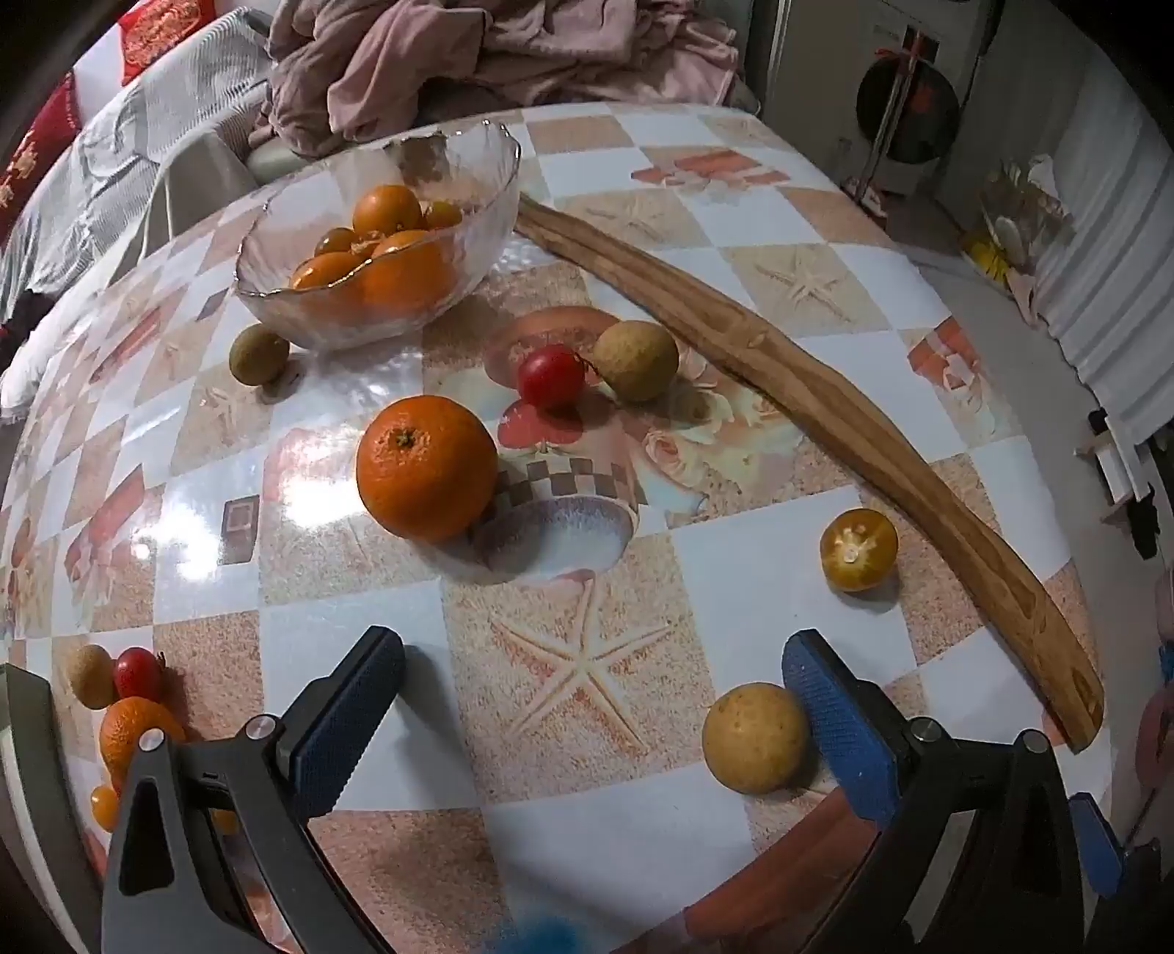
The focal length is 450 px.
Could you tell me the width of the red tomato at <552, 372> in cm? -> Roughly 2.0 cm
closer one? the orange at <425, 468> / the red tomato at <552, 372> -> The orange
